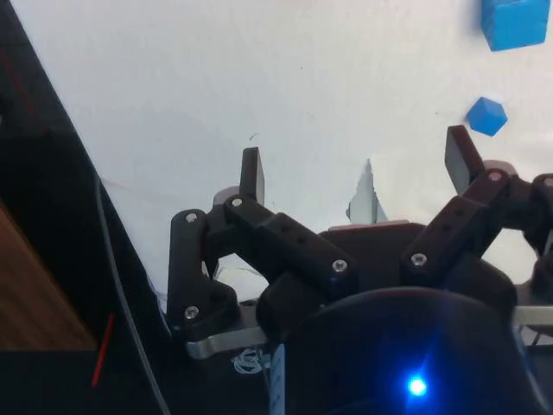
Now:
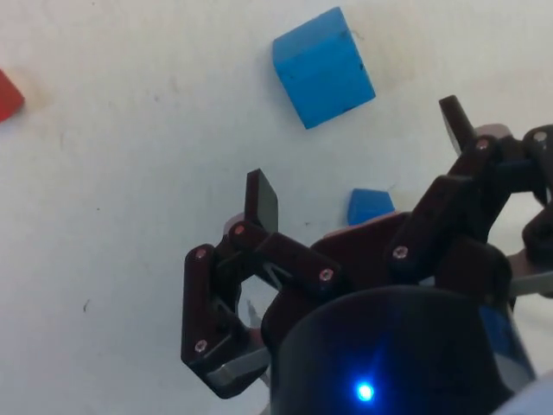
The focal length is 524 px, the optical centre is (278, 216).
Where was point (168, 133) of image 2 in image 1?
[379, 26]
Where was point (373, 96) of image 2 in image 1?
[543, 42]
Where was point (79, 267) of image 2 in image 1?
[263, 107]
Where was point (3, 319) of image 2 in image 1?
[187, 132]
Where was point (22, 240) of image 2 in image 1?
[234, 78]
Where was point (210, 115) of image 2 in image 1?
[414, 21]
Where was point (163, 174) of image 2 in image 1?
[360, 54]
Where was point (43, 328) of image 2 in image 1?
[213, 146]
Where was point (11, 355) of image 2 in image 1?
[177, 161]
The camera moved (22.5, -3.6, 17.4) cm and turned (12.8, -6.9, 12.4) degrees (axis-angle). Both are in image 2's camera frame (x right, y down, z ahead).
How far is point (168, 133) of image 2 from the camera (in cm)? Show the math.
Same point in image 1: (379, 26)
Lens distortion: small
Corrected for the turn = (379, 26) rotated by (-12.8, 6.9, -12.4) degrees = (408, 124)
Disparity in x = 408 - 168 = 240 px
Pixels from centre = 408 - 278 = 130 px
Depth = (focal length · move right - pixels from centre · move ahead) / disparity = (524 · 22.5 - 130 · 17.4) / 240 = (11790 - 2262) / 240 = 9528 / 240 = 39.7 cm
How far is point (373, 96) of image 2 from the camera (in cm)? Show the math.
Same point in image 1: (543, 42)
Lens distortion: small
Corrected for the turn = (543, 42) rotated by (-12.8, 6.9, -12.4) degrees = (576, 98)
Disparity in x = 576 - 373 = 203 px
Pixels from centre = 576 - 278 = 298 px
Depth = (focal length · move right - pixels from centre · move ahead) / disparity = (524 · 22.5 - 298 · 17.4) / 203 = (11790 - 5185.2) / 203 = 6604.8 / 203 = 32.5 cm
